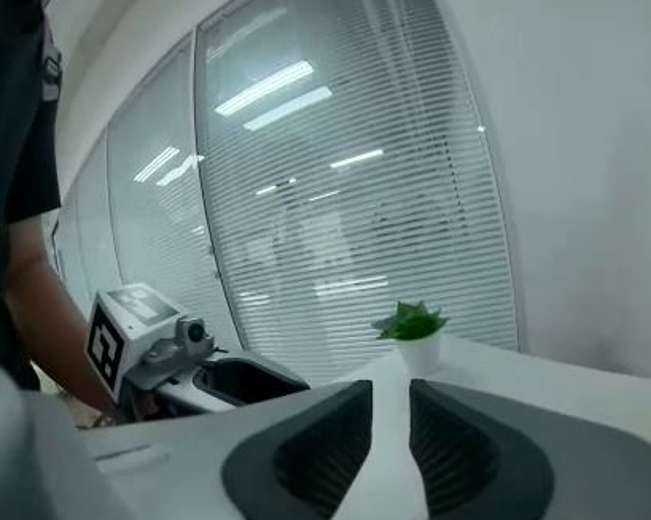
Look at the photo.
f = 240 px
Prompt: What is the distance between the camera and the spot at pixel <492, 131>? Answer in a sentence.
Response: Its depth is about 522 millimetres.

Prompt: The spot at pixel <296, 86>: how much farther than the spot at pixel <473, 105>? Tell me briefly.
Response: 252 millimetres more distance.

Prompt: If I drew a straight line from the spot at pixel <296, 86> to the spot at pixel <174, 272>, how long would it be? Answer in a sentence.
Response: The distance is about 1056 millimetres.

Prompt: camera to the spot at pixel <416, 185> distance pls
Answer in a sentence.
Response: Its depth is about 670 millimetres.

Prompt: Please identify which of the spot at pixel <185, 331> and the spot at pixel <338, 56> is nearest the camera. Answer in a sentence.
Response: The spot at pixel <185, 331> sits closer.

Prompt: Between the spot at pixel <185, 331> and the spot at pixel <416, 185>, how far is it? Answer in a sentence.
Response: That's roughly 671 millimetres.

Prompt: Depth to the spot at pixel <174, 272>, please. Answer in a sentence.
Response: I'd estimate 1230 millimetres.

